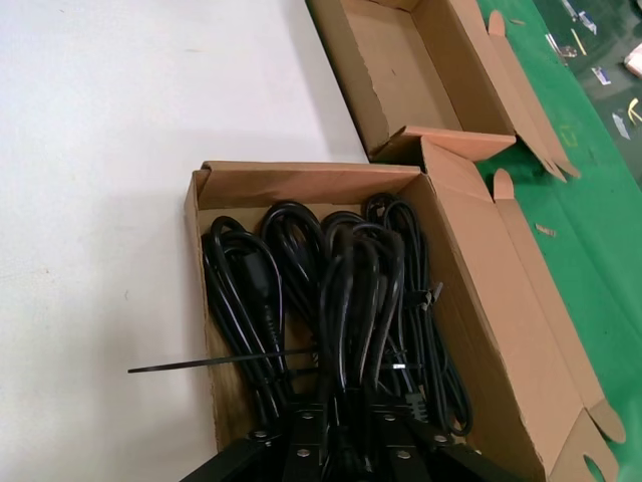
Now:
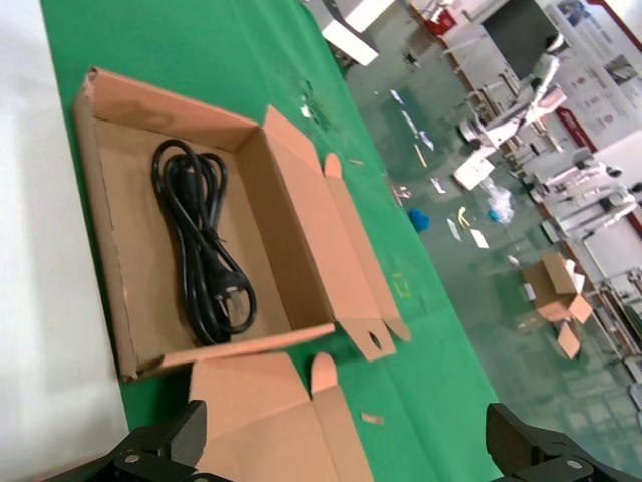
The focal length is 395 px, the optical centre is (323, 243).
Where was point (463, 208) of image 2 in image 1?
[635, 100]
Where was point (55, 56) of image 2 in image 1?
out of view
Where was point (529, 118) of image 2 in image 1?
out of view
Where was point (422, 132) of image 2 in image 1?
[582, 13]
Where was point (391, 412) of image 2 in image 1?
[562, 230]
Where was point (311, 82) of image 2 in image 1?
out of view
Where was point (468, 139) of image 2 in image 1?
out of view
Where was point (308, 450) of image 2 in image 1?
[496, 232]
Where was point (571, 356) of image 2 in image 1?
out of view
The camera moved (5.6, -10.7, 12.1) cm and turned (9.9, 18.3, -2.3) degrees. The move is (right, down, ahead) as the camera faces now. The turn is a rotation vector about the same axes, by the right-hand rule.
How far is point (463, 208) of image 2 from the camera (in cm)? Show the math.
Match in image 1: (635, 100)
Lens distortion: small
With the camera's turn undone = (635, 100) rotated by (-9.9, -18.3, 2.3) degrees = (462, 198)
Shift in y = 198 - 208 = -10 px
Pixels from centre = 198 - 243 = -45 px
Depth = (focal length * move down - pixels from centre * move ahead) / shift = (395 * (-10.7) - (-45) * 12.1) / (-10) = (-4226.5 - (-544.5)) / (-10) = -3682 / (-10) = 368.2 cm
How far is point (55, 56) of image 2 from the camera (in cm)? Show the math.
Match in image 1: out of view, so can't triangulate
Depth ≈ 34.6 cm
